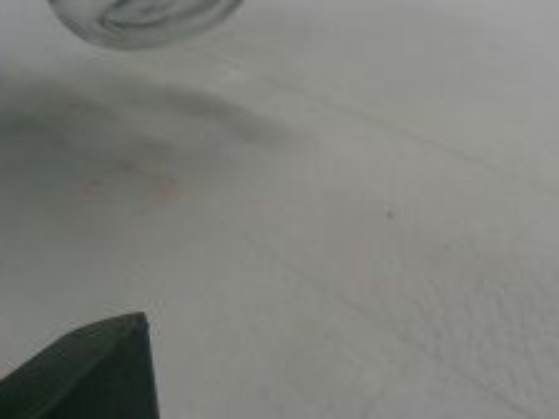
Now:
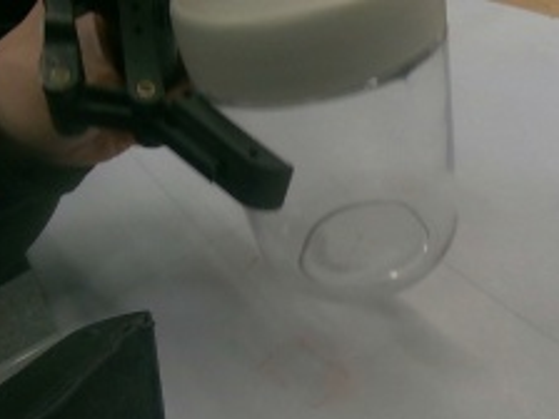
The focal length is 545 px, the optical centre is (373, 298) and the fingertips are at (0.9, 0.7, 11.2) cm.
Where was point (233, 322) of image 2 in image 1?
[53, 159]
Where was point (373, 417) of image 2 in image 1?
[204, 209]
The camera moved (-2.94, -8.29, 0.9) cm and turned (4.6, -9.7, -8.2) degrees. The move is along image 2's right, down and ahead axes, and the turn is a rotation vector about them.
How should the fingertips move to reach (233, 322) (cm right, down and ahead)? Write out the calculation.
In image 1: (53, 159)
Lens distortion: small
With the camera's turn undone = (53, 159) rotated by (-4.6, 9.7, 8.2) degrees = (189, 180)
Parallax in y = 180 − 322 = -142 px
Pixels from centre = 180 − 298 = -118 px
Depth = (focal length × move down − pixels from centre × move ahead) ÷ parallax = (545 × (-8.29) − (-118) × 0.9) ÷ (-142) = (-4518.05 − (-106.2)) ÷ (-142) = -4411.85 ÷ (-142) = 31.1 cm
Right of the camera = (x − centre x) × depth ÷ focal length = (233 − 373) × 31.1 ÷ 545 = -8.0 cm
Down from the camera = (y − centre y) × depth ÷ focal length = (322 − 298) × 31.1 ÷ 545 = 1.4 cm
From the fingertips = (right, down, depth) − fingertips = (-8.0, 1.4, 31.1) − (0.9, 0.7, 11.2) = (-8.9, 0.7, 19.9) cm
Would closing now pinch that exact spot? no
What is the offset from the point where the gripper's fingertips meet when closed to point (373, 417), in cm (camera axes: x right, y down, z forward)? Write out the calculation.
In image 1: (204, 209)
Lens distortion: small
With the camera's turn undone = (204, 209) rotated by (-4.6, 9.7, 8.2) degrees = (313, 240)
Parallax in y = 240 − 417 = -177 px
Pixels from centre = 240 − 298 = -58 px
Depth = (focal length × move down − pixels from centre × move ahead) ÷ parallax = (545 × (-8.29) − (-58) × 0.9) ÷ (-177) = (-4518.05 − (-52.2)) ÷ (-177) = -4465.85 ÷ (-177) = 25.2 cm
Right of the camera = (x − centre x) × depth ÷ focal length = (373 − 373) × 25.2 ÷ 545 = 0.0 cm
Down from the camera = (y − centre y) × depth ÷ focal length = (417 − 298) × 25.2 ÷ 545 = 5.5 cm
From the fingertips = (right, down, depth) − fingertips = (0.0, 5.5, 25.2) − (0.9, 0.7, 11.2) = (-0.9, 4.8, 14.0) cm
Would closing now pinch that exact spot? no
